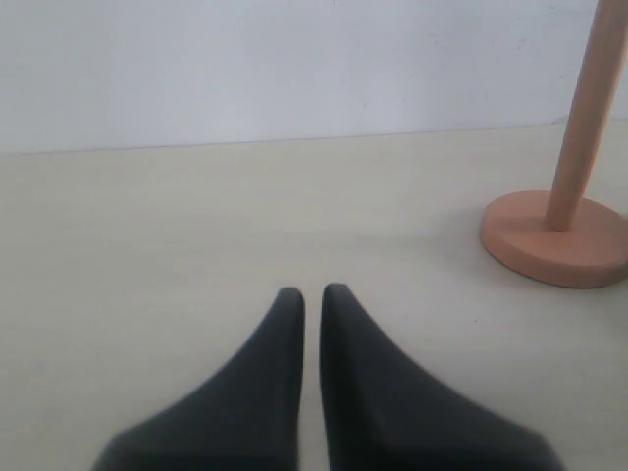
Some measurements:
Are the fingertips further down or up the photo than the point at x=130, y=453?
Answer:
Up.
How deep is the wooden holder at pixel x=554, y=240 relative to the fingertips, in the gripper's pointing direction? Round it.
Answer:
Approximately 28 centimeters.
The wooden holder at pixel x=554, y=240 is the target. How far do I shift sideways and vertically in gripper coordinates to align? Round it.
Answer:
Right 21 centimeters and down 10 centimeters.
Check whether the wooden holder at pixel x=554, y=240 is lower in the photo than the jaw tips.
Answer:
No.
